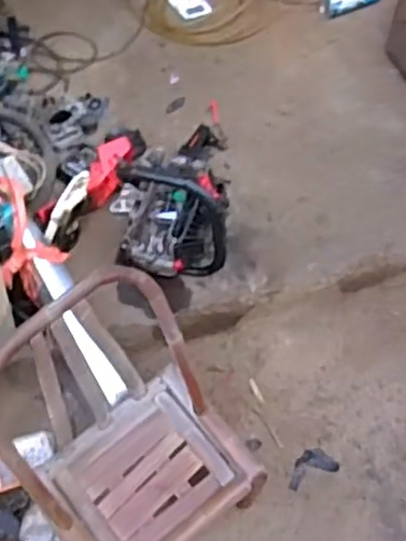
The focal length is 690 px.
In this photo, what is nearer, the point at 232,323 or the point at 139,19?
the point at 232,323

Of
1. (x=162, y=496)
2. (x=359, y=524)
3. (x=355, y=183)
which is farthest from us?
(x=355, y=183)

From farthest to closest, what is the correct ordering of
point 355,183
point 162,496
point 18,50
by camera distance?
point 18,50, point 355,183, point 162,496

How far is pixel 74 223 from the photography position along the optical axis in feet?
4.978

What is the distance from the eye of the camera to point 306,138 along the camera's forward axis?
1723 mm

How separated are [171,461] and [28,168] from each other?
77.8 centimetres

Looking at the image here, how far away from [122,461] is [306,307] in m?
0.572

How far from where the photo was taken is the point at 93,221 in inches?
61.20

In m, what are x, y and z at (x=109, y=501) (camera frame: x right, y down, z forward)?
(-0.165, 0.405, 1.190)

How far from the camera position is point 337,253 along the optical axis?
63.30 inches

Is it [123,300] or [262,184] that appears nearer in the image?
[123,300]

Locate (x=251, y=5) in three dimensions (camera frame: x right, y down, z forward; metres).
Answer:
(0.130, -0.733, 1.953)

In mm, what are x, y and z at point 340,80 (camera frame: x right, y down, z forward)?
(348, -486, 1822)

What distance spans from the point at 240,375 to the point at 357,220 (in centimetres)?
44.4

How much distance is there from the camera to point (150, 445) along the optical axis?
124.8 centimetres

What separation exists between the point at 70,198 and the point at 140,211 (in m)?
0.149

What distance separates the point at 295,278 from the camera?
1.508 metres

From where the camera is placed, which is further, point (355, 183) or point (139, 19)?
point (139, 19)

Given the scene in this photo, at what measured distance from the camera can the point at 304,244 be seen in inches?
63.73

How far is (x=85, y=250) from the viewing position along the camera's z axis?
1552 mm

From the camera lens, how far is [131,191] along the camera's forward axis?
1563 mm

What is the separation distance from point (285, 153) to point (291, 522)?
2.753 ft

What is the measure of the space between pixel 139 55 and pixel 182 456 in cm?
111.5
